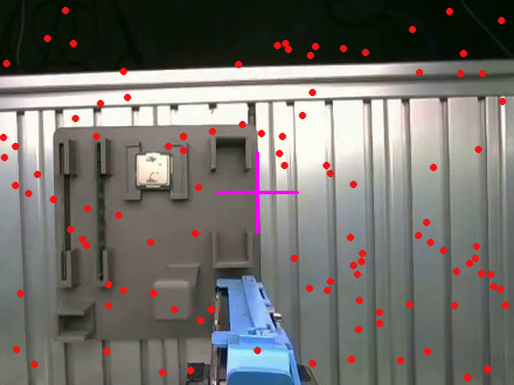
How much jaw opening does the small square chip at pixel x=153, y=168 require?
For the small square chip at pixel x=153, y=168, the width is 34 millimetres.
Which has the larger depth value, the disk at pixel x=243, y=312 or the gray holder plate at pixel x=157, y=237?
Comparing the gray holder plate at pixel x=157, y=237 and the disk at pixel x=243, y=312, the more distant object is the gray holder plate.
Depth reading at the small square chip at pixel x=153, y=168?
Relative to the camera, the small square chip at pixel x=153, y=168 sits at a depth of 457 millimetres.
